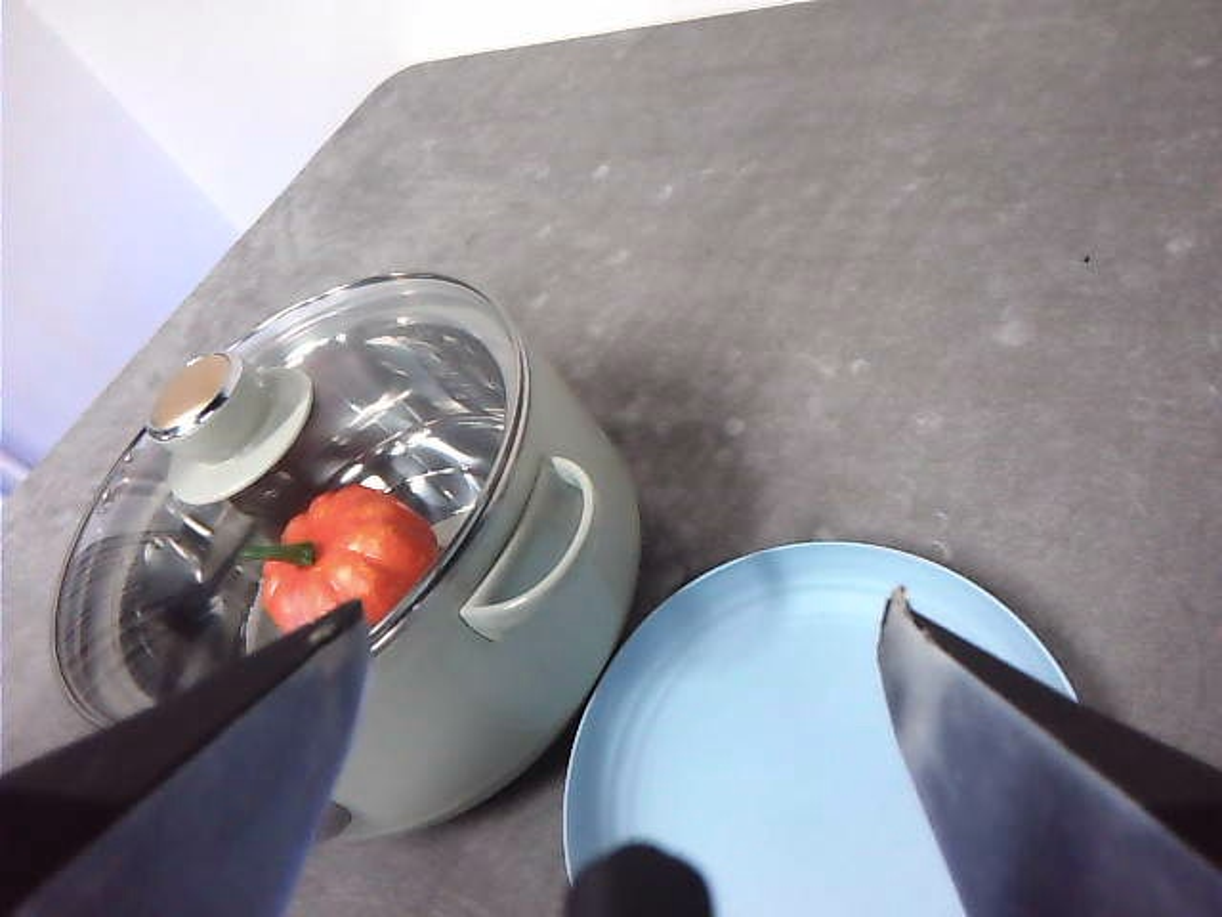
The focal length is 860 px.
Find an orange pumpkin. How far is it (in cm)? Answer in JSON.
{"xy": [354, 543], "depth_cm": 38.1}
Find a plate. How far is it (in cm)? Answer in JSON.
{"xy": [820, 746], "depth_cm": 34.9}
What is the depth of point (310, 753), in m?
0.108
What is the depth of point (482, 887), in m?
0.379
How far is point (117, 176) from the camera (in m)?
1.231
